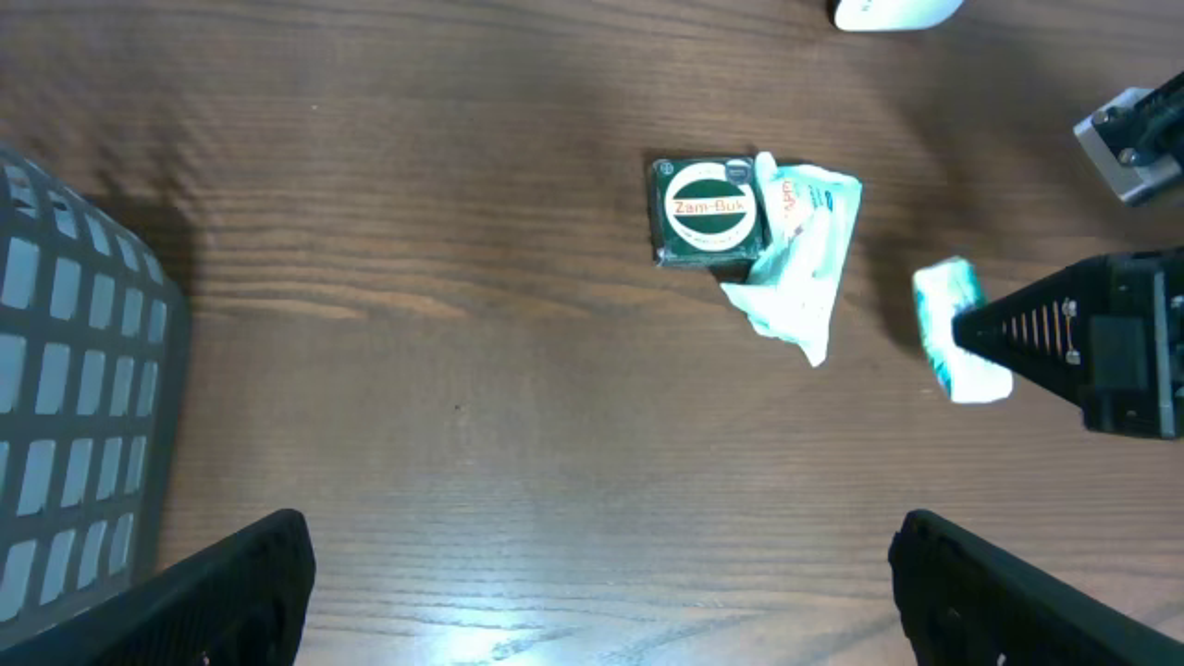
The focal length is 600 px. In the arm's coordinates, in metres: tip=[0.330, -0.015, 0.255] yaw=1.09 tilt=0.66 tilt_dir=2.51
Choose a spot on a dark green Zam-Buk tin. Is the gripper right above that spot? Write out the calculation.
Dark green Zam-Buk tin: at (705, 211)
Where the gripper would land: (544, 477)
Offset right in the image ≈ 0.092 m
Offset up in the image ≈ 0.156 m
Image right, in the arm's axes = (cos(yaw), sin(yaw)) = (cos(1.09), sin(1.09)) = (0.462, 0.887)
Image up, in the arm's axes = (-sin(yaw), cos(yaw)) = (-0.887, 0.462)
Move = offset right × image right + offset up × image up = 0.092 × (0.462, 0.887) + 0.156 × (-0.887, 0.462) = (-0.096, 0.154) m
Target = tip + move = (0.330, -0.015) + (-0.096, 0.154) = (0.234, 0.139) m
Length of the move = √((-0.096)² + 0.154²) = 0.181 m
Lined up (within 0.02 m)? 0.181 ≥ 0.02, so no
